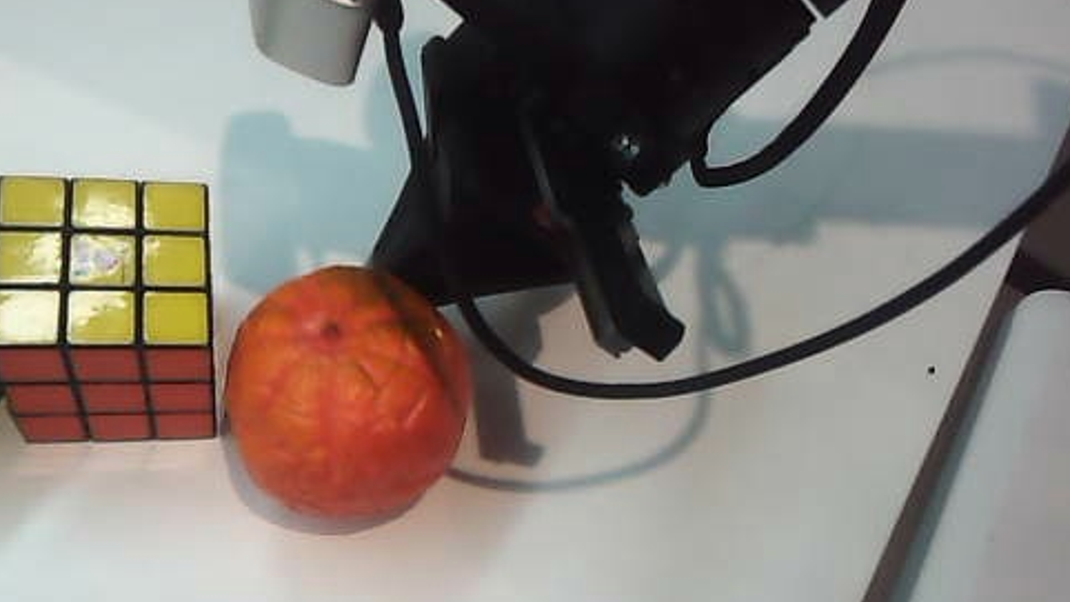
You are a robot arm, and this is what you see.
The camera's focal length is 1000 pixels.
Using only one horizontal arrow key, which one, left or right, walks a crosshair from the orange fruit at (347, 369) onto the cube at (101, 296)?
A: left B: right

A: left

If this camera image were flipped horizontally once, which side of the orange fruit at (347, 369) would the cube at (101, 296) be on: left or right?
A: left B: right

B: right

